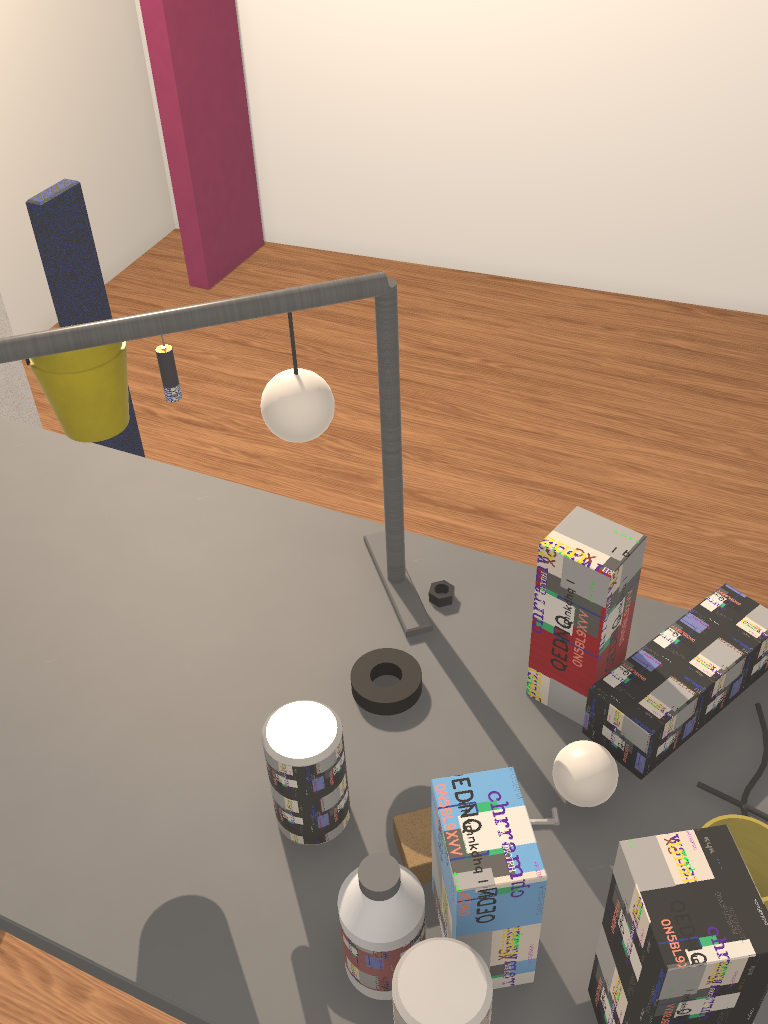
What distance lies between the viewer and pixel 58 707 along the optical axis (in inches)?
39.15

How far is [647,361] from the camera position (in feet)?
10.118

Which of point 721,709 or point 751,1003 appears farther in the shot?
point 721,709

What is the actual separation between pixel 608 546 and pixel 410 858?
30.7 centimetres

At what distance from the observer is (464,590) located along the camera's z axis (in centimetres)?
110.0

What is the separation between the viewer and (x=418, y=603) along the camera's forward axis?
107.0 centimetres

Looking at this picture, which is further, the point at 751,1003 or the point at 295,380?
the point at 295,380

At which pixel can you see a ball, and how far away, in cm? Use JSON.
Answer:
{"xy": [297, 405], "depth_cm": 89.0}

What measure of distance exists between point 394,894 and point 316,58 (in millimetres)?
3152

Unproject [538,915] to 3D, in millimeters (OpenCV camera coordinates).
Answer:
(109, 284, 704)

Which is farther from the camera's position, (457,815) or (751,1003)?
(457,815)

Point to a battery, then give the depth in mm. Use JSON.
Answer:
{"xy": [168, 373], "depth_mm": 854}

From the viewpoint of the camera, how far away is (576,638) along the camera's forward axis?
891mm

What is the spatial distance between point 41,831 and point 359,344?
2.485m

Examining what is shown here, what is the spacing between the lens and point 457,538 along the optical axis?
2.492 m

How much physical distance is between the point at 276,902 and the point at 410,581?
1.256ft

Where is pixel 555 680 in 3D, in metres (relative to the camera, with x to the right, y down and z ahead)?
(0.162, 0.159, 0.943)

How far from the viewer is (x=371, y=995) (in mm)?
764

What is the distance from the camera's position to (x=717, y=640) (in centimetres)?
94.4
